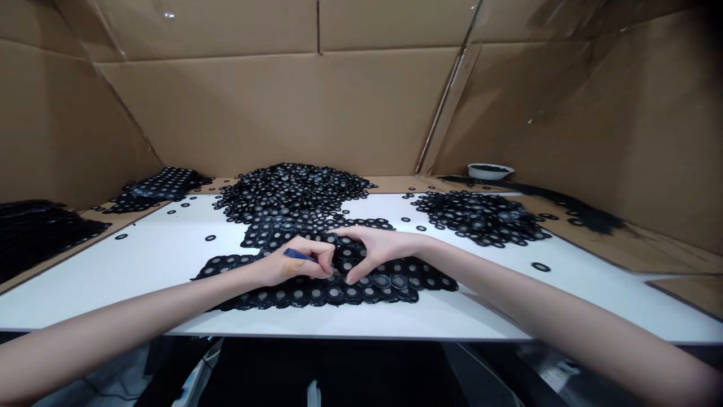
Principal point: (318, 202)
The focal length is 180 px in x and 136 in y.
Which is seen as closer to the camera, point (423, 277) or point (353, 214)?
point (423, 277)

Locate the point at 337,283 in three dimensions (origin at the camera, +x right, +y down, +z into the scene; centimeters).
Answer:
(2.5, 14.4, 23.7)

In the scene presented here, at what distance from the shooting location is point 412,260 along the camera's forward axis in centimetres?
24.9

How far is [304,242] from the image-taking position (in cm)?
21.7

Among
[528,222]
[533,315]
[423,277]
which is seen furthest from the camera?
[528,222]

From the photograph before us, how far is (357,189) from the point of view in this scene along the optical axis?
1.746 feet

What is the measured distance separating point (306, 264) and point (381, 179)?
1.737 ft

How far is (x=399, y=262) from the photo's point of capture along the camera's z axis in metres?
0.244

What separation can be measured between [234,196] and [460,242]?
527mm

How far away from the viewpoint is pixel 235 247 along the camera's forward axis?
12.67 inches

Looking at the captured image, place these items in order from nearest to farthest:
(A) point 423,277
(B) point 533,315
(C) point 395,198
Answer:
(B) point 533,315 < (A) point 423,277 < (C) point 395,198

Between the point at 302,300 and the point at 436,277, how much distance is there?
0.185 m

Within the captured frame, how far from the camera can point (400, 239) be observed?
21.8cm

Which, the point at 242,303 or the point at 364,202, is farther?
the point at 364,202

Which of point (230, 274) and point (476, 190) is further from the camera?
point (476, 190)

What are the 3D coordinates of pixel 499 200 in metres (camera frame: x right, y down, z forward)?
(0.373, -0.003, 0.362)

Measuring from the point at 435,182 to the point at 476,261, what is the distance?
0.482 meters

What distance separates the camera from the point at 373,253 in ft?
0.734

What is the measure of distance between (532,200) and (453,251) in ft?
1.496

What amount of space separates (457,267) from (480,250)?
158mm

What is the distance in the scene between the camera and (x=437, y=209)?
407 mm

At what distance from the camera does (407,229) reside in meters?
0.361

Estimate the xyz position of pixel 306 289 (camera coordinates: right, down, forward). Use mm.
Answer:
(-16, 151, 231)
